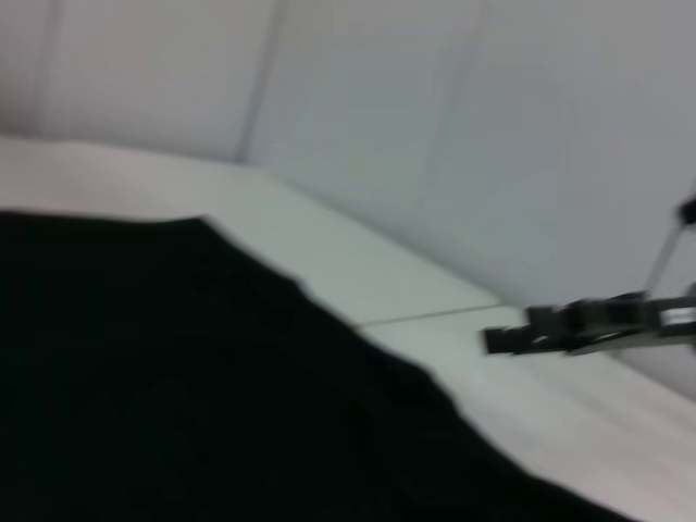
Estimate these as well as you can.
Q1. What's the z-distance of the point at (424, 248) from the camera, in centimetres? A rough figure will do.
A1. Approximately 110 cm.

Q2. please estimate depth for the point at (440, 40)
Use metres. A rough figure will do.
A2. Approximately 1.05 m.

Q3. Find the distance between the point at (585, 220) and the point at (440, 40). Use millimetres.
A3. Approximately 363 mm.

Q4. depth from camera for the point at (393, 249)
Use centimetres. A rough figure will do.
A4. Approximately 110 cm.

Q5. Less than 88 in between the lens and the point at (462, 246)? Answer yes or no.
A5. Yes.

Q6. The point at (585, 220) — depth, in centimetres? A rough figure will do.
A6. Approximately 95 cm.

